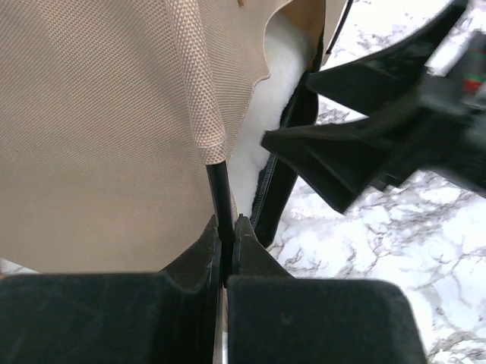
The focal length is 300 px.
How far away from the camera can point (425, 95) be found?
132 mm

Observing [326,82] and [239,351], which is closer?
[239,351]

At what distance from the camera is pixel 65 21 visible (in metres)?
0.10

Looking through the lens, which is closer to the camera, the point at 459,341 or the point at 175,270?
the point at 175,270

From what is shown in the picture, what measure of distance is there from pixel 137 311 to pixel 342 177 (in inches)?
6.92

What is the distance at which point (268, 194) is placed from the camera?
323 millimetres

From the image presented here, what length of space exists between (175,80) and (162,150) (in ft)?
0.11

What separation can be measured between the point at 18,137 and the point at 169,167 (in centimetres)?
7.0

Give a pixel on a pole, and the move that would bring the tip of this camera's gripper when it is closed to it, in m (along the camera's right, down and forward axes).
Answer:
[219,189], offset (-0.002, -0.017, -0.052)

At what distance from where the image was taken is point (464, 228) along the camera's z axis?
0.45 metres

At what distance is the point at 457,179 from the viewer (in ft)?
0.58

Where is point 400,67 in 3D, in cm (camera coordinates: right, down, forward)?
(11.6, -8.9, 22.0)

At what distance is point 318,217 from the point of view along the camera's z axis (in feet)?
1.34

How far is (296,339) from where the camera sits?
0.03 m

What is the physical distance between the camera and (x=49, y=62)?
0.356ft

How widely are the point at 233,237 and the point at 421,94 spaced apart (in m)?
0.11

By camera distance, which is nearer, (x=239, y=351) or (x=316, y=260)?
(x=239, y=351)

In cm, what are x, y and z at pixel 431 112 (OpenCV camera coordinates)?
(8.4, -3.3, 13.3)
